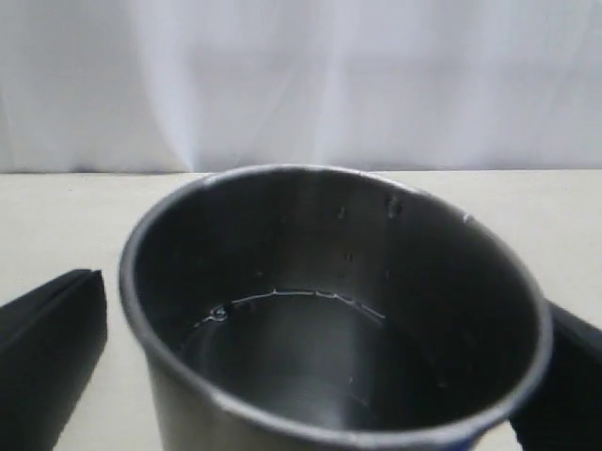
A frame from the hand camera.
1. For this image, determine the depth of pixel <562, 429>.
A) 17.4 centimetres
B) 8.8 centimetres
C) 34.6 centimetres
B)
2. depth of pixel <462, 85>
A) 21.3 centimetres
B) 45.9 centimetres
B)
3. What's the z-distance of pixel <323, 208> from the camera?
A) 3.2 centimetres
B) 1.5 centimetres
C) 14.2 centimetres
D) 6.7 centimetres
C)
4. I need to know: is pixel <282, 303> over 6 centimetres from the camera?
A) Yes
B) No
A)
